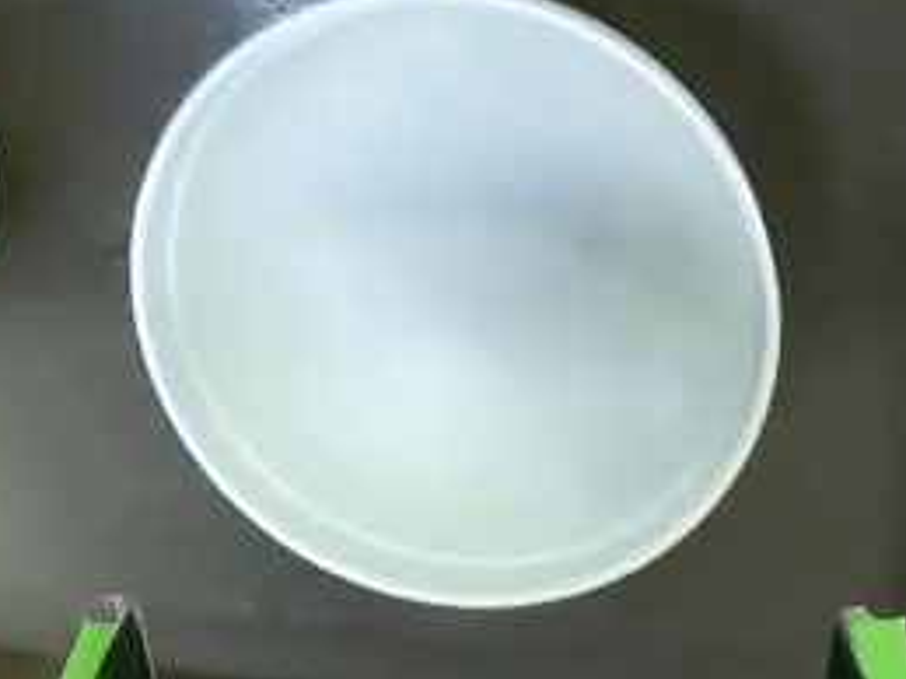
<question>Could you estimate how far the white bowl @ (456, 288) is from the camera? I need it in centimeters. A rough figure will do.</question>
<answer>26</answer>
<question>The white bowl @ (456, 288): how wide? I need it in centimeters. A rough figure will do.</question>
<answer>11</answer>
